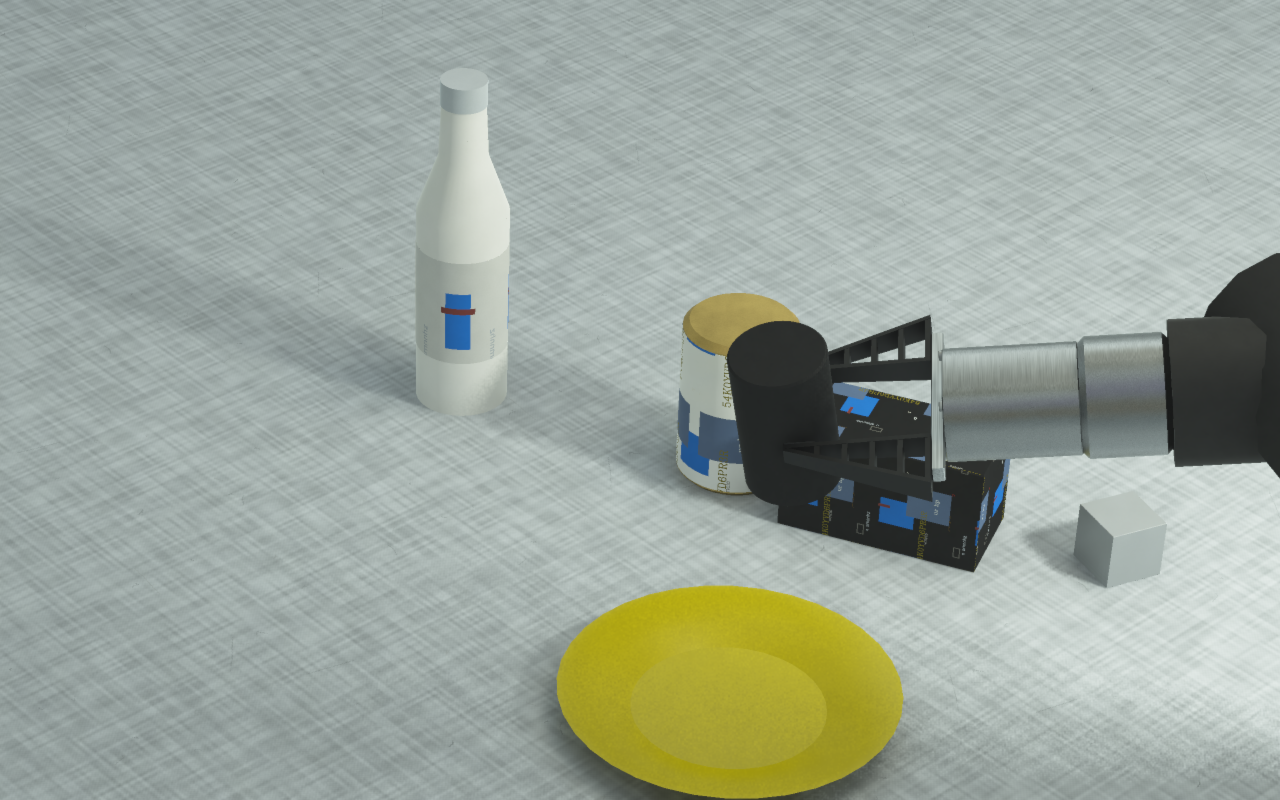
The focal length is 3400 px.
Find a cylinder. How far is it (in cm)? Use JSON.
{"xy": [782, 408], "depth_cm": 154.2}
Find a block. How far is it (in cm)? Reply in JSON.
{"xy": [1120, 539], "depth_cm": 206.5}
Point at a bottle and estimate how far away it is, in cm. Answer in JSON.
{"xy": [462, 260], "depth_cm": 215.4}
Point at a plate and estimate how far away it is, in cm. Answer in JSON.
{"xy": [729, 692], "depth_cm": 197.5}
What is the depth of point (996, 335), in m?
2.327
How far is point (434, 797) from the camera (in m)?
1.892
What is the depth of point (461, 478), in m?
2.157
